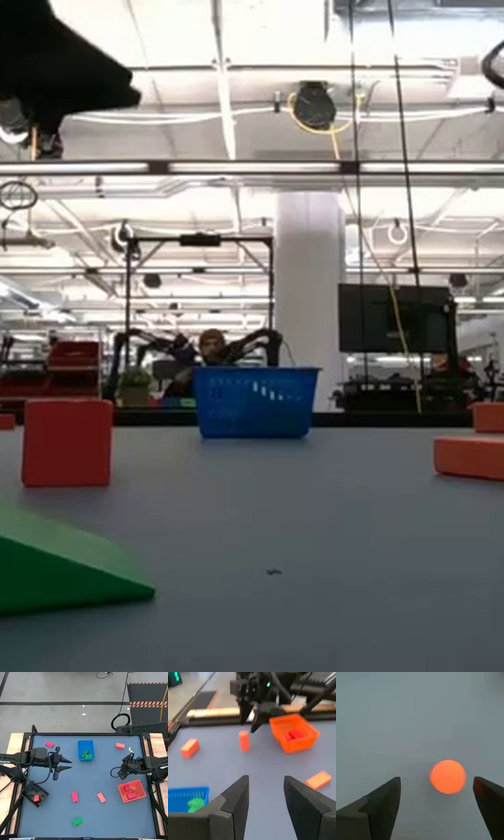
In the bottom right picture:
- Please work out how wide the upright salmon-red cylinder block at <447, 776> is. Reply in plain English.
- The real width of the upright salmon-red cylinder block at <447, 776> is roughly 31 mm.
- What's the depth of the upright salmon-red cylinder block at <447, 776> in this frame? Reply in plain English.
- The upright salmon-red cylinder block at <447, 776> is at a depth of 129 mm.
